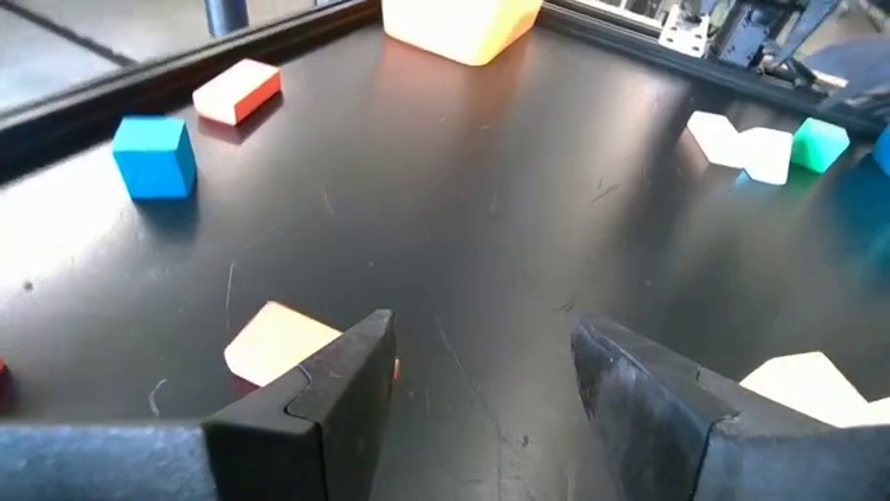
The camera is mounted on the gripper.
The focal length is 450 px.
Q: How should I move — left/right, up/down — so the gripper aims at the orange-red block at (x=242, y=88), in meters? Reply in plain English.
A: 0.149 m left and 0.058 m up, then it's aligned.
Q: How far is the orange-red block at (x=242, y=88) beyond where the jaws currently end, along the gripper axis, in meters? Reply in plain English.
A: I'd say 0.224 m.
